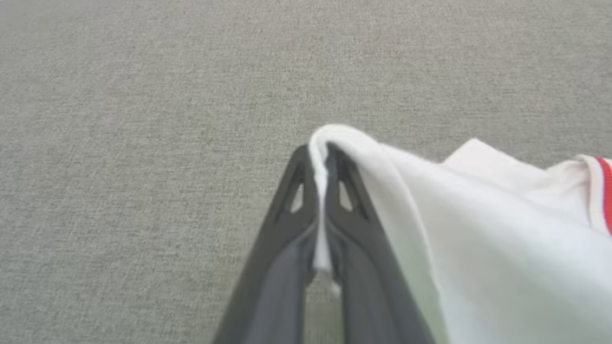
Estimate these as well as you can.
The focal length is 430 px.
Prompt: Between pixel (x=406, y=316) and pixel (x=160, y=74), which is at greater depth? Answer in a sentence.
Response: Depth comparison of pixel (x=406, y=316) and pixel (x=160, y=74): the farther is pixel (x=160, y=74).

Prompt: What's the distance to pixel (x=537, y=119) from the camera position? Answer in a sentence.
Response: The distance from the camera to pixel (x=537, y=119) is 19.6 centimetres.

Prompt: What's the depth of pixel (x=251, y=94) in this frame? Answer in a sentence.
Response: The picture puts pixel (x=251, y=94) at a depth of 22.4 centimetres.

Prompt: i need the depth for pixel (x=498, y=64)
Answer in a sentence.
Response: The estimated depth of pixel (x=498, y=64) from the camera is 22.2 centimetres.

